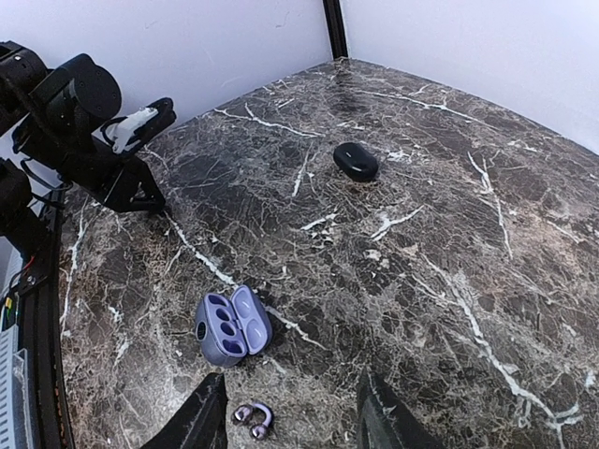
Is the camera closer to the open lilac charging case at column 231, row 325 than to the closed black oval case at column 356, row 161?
yes
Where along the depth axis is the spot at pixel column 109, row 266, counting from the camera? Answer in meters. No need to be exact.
0.35 meters
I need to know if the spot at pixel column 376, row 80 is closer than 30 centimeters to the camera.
no
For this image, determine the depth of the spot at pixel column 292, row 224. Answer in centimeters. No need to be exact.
33 centimeters
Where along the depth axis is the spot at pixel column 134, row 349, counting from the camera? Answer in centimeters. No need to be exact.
26 centimeters
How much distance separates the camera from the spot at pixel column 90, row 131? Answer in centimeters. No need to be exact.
24 centimeters
